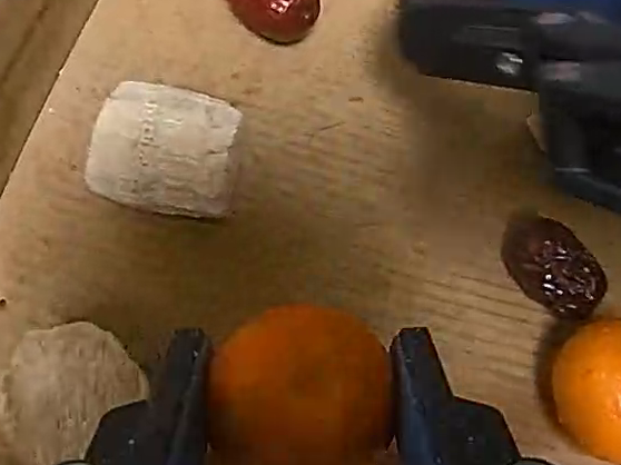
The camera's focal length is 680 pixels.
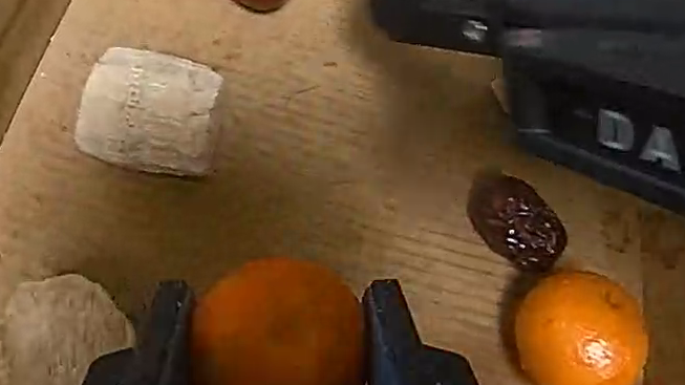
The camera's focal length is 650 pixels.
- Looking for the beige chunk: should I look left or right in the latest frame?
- left
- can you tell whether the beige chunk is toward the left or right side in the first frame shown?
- left
